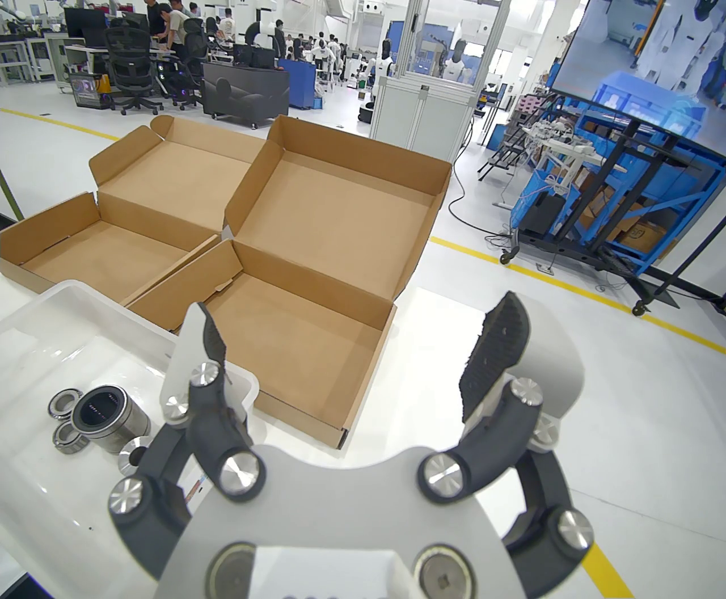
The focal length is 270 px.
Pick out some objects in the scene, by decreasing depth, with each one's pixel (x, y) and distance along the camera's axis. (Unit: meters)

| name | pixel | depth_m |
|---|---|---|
| blue cabinet | [302, 74] | 3.611 |
| black office chair | [188, 79] | 3.054 |
| black office chair | [130, 63] | 2.644 |
| black computer monitor | [139, 20] | 2.519 |
| black computer monitor | [94, 38] | 2.428 |
| blue plastic crate | [537, 184] | 2.053 |
| open cardboard box | [186, 170] | 0.568 |
| open cardboard box | [121, 249] | 0.497 |
| open cardboard box | [329, 227] | 0.463 |
| metal cylinder | [107, 416] | 0.266 |
| metal cylinder | [130, 456] | 0.246 |

